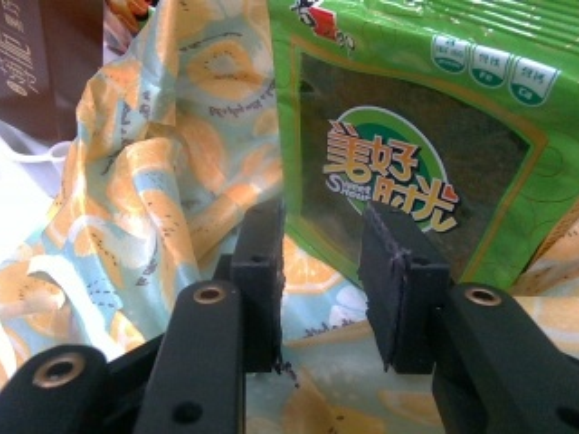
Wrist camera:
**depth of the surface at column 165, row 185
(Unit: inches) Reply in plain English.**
6.0 inches.

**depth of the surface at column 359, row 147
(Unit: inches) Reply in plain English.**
5.5 inches.

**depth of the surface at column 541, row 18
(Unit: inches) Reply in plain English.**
3.2 inches.

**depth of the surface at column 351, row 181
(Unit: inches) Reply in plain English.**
6.0 inches.

